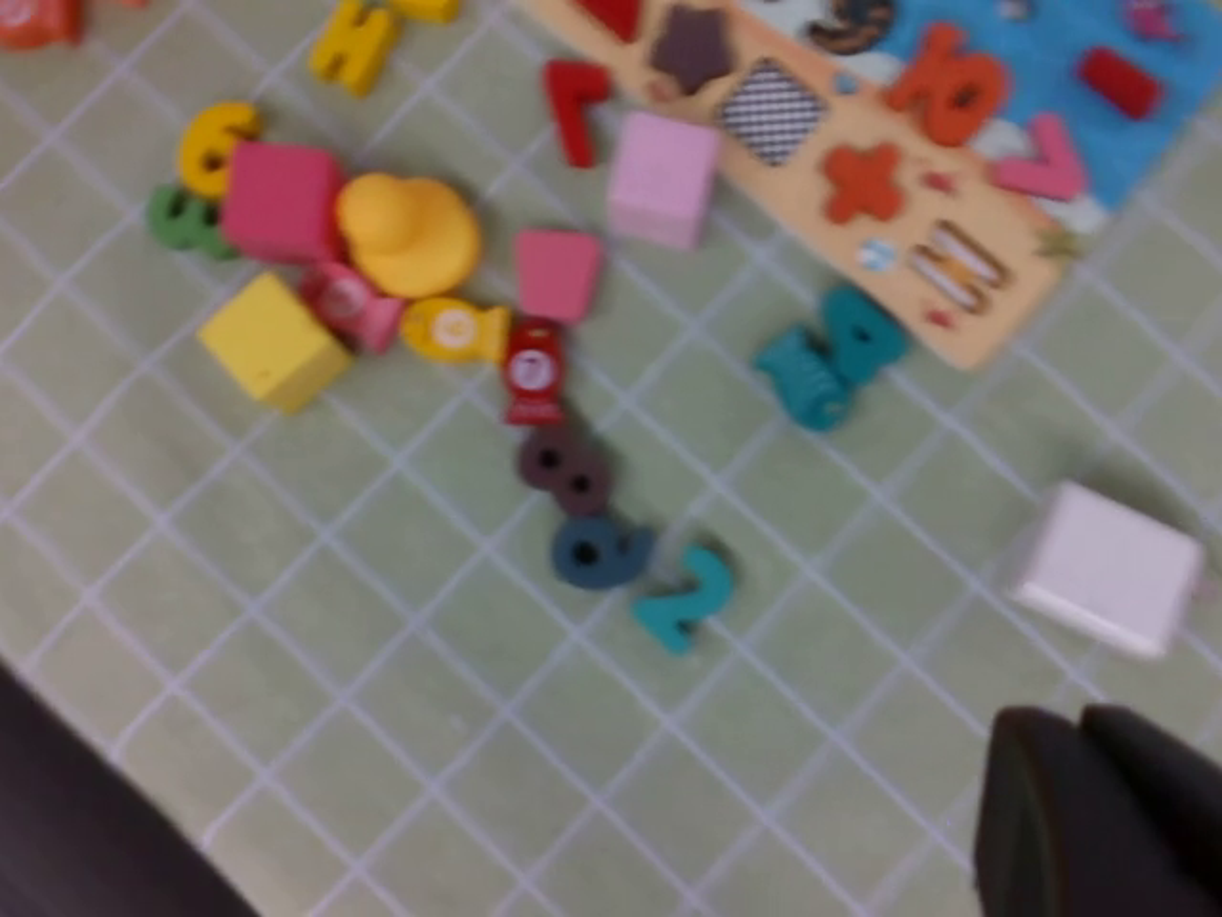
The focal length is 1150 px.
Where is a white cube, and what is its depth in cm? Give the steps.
Position in the image: (1108, 568)
Edges: (1079, 630), (1135, 511)
Size in the image = √((1135 - 1079)² + (630 - 511)²) = 132 px
True size ≈ 4.9 cm
Distance = focal length · true size / size in the image = 1150 · 4.9 / 132 = 42.7 cm
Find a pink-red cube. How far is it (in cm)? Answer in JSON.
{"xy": [281, 201], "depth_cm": 43.1}
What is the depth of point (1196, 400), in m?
0.459
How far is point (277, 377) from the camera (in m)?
0.433
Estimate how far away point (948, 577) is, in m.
0.449
